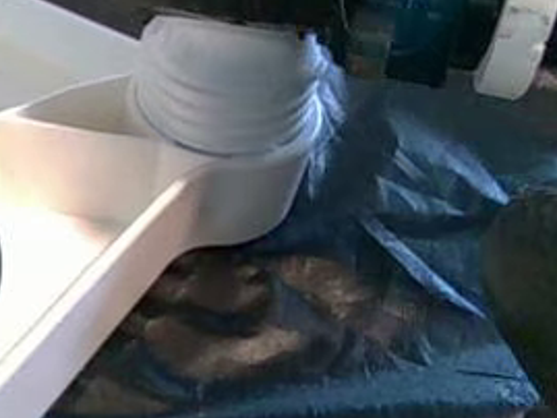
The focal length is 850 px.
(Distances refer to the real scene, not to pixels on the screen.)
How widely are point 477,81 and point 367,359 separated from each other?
0.217 feet

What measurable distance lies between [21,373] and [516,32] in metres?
0.113

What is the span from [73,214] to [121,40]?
0.152 ft

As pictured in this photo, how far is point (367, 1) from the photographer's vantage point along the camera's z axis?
16.7cm

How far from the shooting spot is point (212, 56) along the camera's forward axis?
18.6cm

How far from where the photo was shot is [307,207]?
0.763 feet

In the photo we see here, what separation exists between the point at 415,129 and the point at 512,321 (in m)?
0.177

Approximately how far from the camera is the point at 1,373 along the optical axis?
144 mm

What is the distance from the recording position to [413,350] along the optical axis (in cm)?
20.2

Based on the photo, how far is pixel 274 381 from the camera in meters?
0.189

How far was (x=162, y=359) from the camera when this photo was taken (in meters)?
0.188

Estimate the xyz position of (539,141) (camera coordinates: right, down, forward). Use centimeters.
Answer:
(8.2, -2.2, 28.2)

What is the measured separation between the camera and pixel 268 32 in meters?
0.182

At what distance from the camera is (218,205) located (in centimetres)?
20.5

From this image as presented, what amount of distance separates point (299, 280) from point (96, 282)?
63 millimetres

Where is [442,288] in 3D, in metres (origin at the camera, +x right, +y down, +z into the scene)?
(0.040, 0.020, 0.219)

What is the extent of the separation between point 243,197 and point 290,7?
5.4 centimetres

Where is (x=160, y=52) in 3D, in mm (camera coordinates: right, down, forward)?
(-27, -36, 193)
